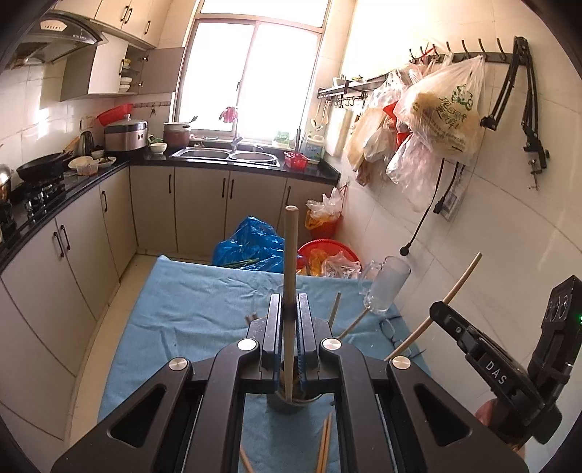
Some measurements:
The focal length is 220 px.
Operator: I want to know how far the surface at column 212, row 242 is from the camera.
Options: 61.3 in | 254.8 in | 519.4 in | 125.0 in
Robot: 61.3 in
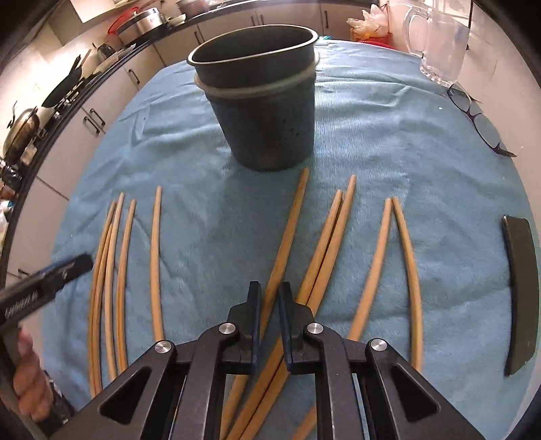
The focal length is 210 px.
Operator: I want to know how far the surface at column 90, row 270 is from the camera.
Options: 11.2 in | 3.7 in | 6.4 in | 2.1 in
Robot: 6.4 in
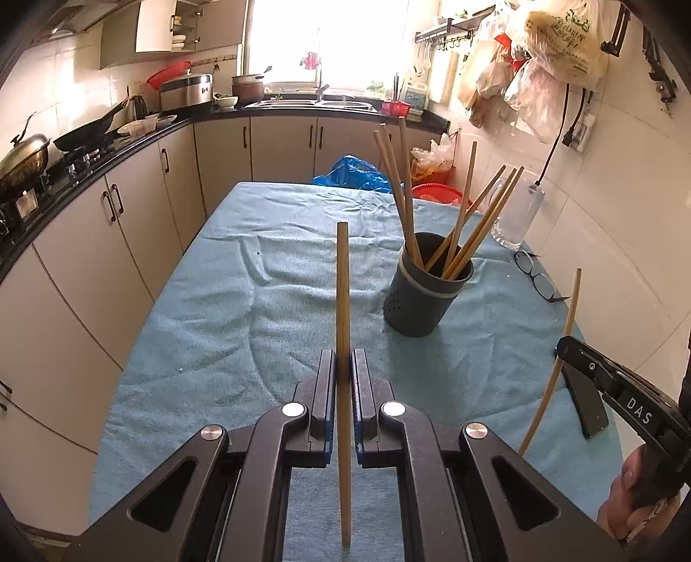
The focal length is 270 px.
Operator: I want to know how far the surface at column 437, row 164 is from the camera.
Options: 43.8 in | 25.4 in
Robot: 43.8 in
